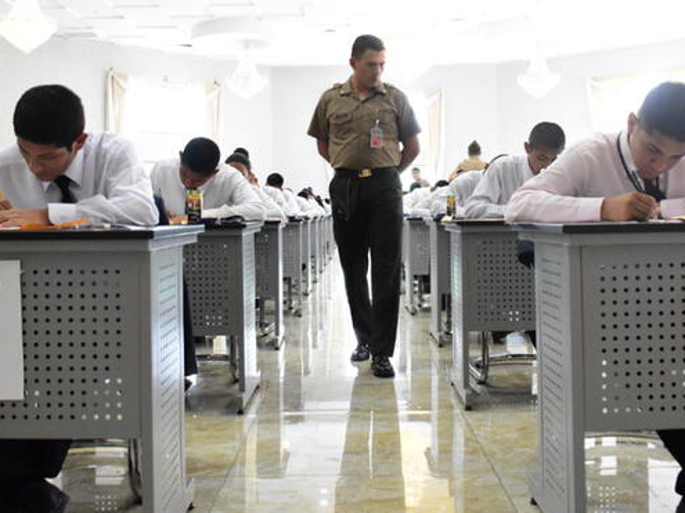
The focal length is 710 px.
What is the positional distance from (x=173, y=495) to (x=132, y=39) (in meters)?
11.4

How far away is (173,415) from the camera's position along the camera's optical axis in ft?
5.41

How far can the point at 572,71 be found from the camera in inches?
515

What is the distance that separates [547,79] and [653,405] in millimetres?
9310

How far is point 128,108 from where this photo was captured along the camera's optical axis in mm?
12895

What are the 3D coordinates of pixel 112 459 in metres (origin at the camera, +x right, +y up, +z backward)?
(-0.68, -0.60, -2.12)

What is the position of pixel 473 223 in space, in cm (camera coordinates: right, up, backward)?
(51, 13, -274)

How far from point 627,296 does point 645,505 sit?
0.62m

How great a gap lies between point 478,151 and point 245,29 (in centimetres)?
441

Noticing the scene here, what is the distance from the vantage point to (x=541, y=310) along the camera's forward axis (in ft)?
5.47

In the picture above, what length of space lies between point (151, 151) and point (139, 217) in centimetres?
1185

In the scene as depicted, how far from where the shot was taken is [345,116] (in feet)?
10.5

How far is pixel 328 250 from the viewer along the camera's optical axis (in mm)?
12274

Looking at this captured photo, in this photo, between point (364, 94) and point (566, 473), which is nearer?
point (566, 473)

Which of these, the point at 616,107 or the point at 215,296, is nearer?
the point at 215,296

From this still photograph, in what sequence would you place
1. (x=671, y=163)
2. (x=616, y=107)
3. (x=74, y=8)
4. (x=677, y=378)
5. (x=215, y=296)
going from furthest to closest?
1. (x=616, y=107)
2. (x=74, y=8)
3. (x=215, y=296)
4. (x=671, y=163)
5. (x=677, y=378)

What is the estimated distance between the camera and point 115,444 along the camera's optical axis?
226 cm

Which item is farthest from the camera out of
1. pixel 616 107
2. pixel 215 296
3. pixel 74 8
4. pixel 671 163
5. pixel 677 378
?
pixel 616 107

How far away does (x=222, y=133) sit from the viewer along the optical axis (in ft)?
45.9

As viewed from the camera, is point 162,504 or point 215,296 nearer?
point 162,504

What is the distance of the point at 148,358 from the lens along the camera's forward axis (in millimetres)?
1433

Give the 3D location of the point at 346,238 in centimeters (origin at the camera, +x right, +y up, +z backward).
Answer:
(2, 8, -326)

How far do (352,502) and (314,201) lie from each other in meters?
9.45
